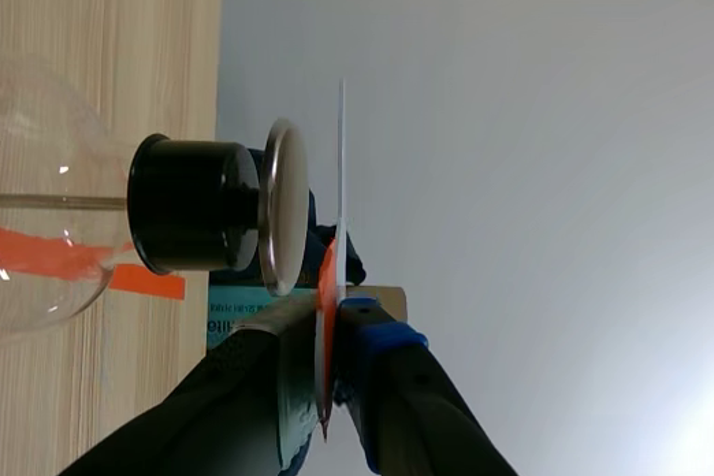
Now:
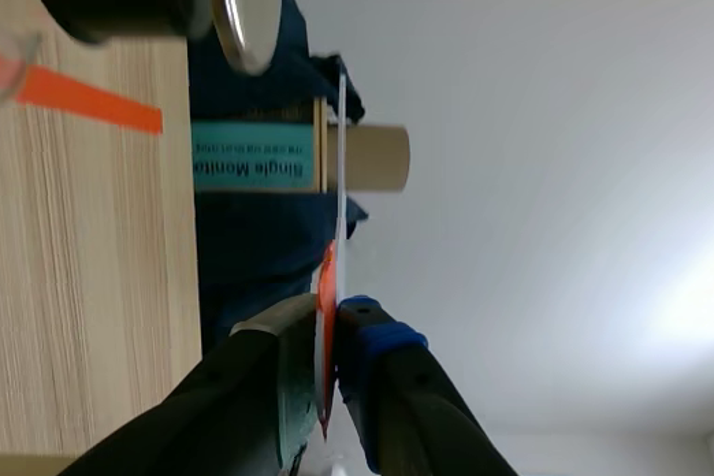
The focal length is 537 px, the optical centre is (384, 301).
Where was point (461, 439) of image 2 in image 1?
on the gripper
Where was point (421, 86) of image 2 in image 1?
[418, 246]
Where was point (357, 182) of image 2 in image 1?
hidden
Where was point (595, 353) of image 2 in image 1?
out of view
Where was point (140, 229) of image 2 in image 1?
[156, 385]
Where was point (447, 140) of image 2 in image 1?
[443, 293]
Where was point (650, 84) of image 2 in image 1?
[626, 242]
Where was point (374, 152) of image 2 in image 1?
hidden
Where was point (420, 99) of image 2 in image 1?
[417, 257]
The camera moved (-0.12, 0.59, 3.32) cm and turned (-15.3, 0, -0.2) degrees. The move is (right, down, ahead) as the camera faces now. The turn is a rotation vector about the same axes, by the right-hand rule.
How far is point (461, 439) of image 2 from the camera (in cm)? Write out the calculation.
In image 1: it moves with the camera, so can't triangulate
Depth by eye ≈ 7.5 cm
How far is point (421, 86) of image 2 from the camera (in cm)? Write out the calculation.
In image 1: (418, 246)
Lens distortion: small
Without the rotation = (418, 246) rotated by (15.3, 0, 0.2) degrees = (421, 93)
Parallax in y = 93 − 86 = 7 px, too small to triangulate
Depth by eye ≈ 109.6 cm
